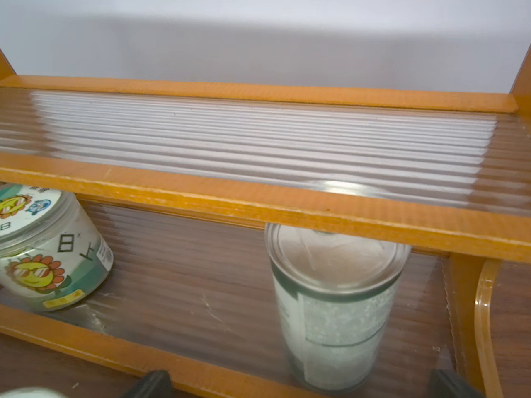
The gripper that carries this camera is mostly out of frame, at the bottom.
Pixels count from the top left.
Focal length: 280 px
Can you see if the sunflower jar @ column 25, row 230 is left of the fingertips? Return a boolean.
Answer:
True
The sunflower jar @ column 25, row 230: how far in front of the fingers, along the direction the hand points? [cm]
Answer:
12.5 centimeters
